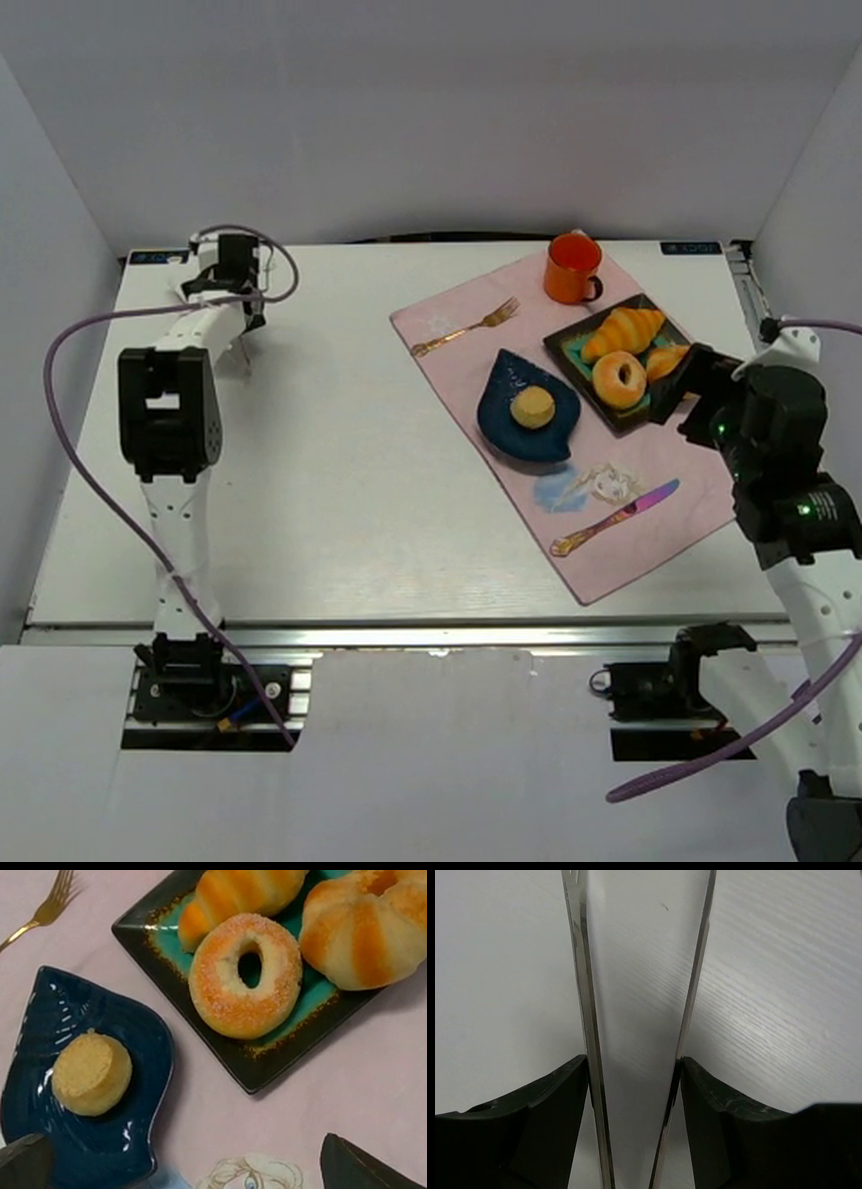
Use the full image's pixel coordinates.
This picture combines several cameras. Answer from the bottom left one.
camera distance the gold fork at pixel (1, 948) minus pixel (167, 1185): 140 mm
depth to the striped roll at pixel (376, 916): 346 mm
depth to the black square plate at pixel (248, 1066): 390 mm
foreground pick, pixel (335, 1048) vs pixel (117, 894): Pixel (335, 1048)
estimated depth of pixel (158, 1071): 398 mm
pixel (314, 962) camera depth: 388 mm
pixel (175, 1116) distance to camera: 406 mm
direct distance the striped roll at pixel (376, 916)–the black square plate at pixel (248, 1066): 136 mm
